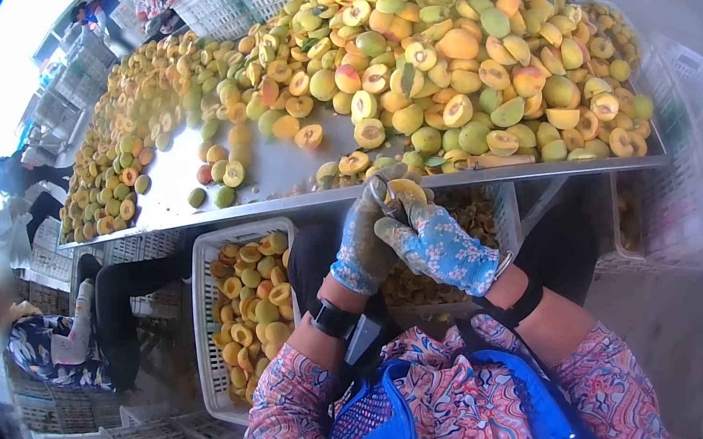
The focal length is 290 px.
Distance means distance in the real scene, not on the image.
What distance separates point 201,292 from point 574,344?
864 mm

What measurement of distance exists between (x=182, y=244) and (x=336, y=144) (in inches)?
36.73

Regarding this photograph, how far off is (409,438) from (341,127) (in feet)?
1.834

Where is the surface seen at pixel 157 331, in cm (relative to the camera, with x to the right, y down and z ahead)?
(-91.7, 50.3, 105.5)

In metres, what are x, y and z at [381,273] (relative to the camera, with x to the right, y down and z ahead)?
(0.036, 0.066, 0.353)

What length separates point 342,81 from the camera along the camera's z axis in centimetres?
53.7

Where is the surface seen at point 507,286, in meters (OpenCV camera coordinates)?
(0.158, 0.070, 0.264)

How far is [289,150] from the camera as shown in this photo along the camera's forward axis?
621mm

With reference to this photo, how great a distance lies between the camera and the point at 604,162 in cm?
35.4

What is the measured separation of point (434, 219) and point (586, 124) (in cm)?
41.0

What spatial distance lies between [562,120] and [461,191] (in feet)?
1.406

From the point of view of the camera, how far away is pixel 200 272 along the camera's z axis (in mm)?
774

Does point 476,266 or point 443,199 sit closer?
point 476,266

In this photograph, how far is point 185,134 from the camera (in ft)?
2.595

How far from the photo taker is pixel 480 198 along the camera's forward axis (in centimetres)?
79.1

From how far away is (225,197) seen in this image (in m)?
0.624

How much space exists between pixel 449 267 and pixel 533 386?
14.4 centimetres

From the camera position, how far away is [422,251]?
0.283m

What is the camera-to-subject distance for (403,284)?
0.670 metres
